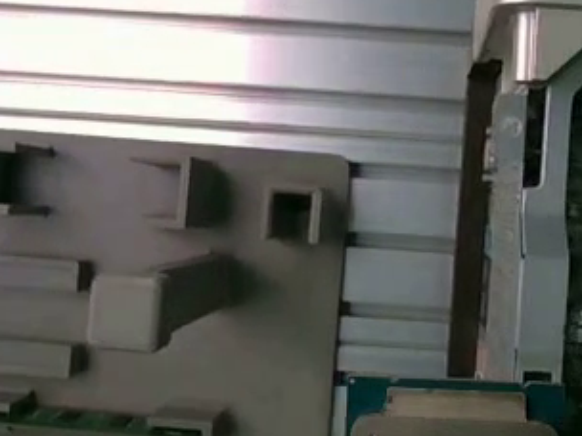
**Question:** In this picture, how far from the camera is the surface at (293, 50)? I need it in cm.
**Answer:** 44.0

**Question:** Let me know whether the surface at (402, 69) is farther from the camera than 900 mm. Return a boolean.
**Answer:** false

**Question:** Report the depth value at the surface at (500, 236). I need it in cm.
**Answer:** 32.7

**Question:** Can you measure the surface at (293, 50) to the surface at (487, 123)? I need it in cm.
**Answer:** 12.0

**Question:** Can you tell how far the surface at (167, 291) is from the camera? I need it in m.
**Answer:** 0.310

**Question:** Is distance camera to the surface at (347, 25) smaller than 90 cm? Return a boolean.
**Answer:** true

